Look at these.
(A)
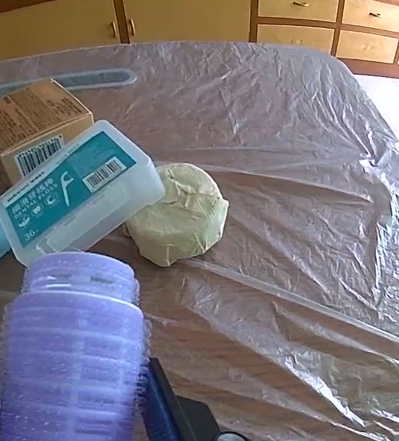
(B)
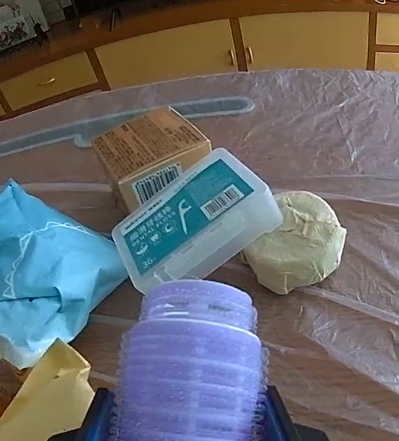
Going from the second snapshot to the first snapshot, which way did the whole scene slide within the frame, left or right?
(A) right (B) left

(B)

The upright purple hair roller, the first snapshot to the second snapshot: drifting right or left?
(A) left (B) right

(B)

